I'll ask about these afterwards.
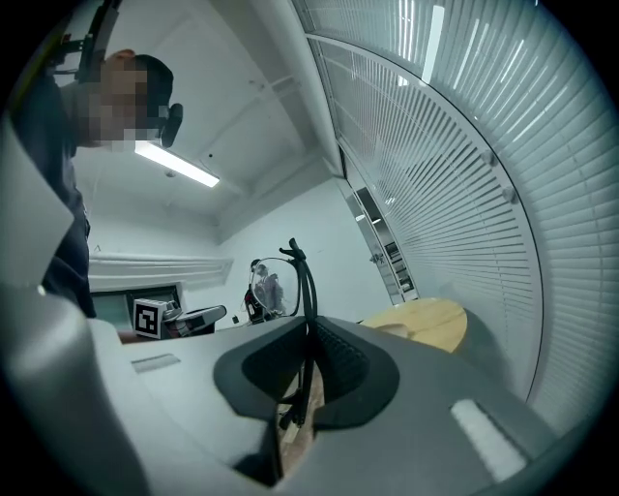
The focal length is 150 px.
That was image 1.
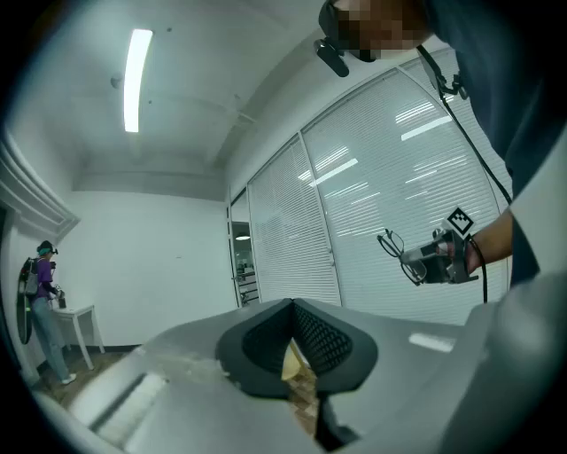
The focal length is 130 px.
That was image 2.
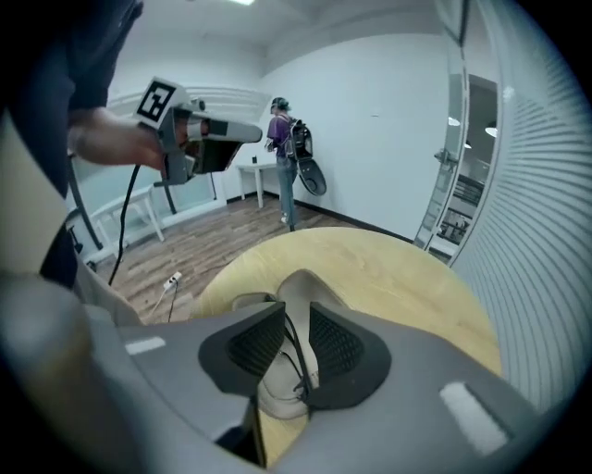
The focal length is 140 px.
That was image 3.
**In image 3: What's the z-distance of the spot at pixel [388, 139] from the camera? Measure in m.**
1.16

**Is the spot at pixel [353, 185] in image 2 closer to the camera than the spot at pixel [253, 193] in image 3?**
yes

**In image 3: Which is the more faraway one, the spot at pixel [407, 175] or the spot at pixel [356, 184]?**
spot at pixel [356, 184]

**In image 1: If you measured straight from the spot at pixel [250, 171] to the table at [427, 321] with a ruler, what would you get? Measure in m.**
3.28

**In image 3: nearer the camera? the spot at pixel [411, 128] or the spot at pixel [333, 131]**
spot at pixel [411, 128]

